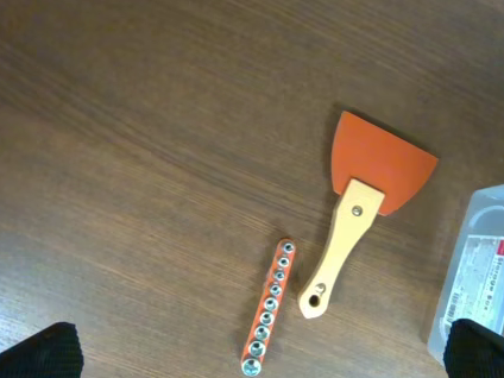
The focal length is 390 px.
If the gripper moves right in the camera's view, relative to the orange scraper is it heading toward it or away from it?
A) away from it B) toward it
B)
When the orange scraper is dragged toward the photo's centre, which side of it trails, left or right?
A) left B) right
B)
